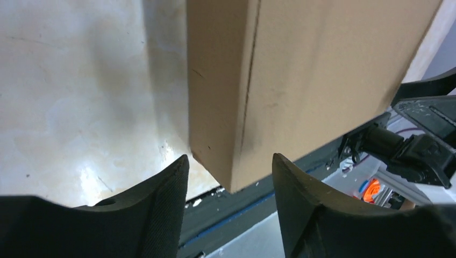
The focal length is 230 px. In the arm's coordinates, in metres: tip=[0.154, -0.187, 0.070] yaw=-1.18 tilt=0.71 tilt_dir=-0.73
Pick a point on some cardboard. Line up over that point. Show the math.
Cardboard: at (299, 62)
Spot straight below the gripper: (210, 141)
Error right in the picture ≈ 0.056 m
Error up in the picture ≈ 0.053 m
Picture right, in the arm's axes = (cos(yaw), sin(yaw)) = (cos(-1.18), sin(-1.18)) = (0.381, -0.925)
Picture up, in the arm's axes = (-sin(yaw), cos(yaw)) = (0.925, 0.381)
Move = error right * picture right + error up * picture up = 0.056 * (0.381, -0.925) + 0.053 * (0.925, 0.381) = (0.070, -0.032) m
Goal = tip + move = (0.154, -0.187) + (0.070, -0.032) = (0.224, -0.219) m
Distance to move = sqrt(0.070^2 + (-0.032)^2) = 0.077 m
Lined up already (within 0.02 m)? 0.077 >= 0.02, so no
